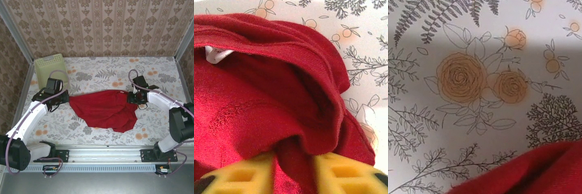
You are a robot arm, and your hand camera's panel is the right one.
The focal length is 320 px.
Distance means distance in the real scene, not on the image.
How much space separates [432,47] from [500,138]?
0.088 m

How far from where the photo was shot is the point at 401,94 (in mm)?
229

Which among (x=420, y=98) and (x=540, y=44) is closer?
(x=420, y=98)

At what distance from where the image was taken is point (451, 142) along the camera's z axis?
0.237 m

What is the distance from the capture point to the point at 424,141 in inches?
9.06

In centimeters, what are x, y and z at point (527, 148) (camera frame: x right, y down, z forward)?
(3.4, 4.1, 25.7)

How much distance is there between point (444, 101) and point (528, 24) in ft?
0.320

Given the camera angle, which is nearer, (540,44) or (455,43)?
(455,43)

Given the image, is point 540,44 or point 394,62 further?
point 540,44

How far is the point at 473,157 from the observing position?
24.1 cm

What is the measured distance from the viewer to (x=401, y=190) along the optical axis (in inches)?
8.64

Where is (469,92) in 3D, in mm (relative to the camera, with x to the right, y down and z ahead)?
(-13, -3, 247)

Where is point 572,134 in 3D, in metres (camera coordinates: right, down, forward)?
(0.072, 0.032, 0.272)

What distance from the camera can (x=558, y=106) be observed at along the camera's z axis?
27.1 centimetres

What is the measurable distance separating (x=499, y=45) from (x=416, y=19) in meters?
0.069

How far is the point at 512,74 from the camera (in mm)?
261

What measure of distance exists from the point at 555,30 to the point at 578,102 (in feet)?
0.210

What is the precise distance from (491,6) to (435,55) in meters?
0.063

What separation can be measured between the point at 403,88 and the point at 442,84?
0.096 ft

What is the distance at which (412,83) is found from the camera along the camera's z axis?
233 millimetres

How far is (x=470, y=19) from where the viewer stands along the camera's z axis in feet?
0.840
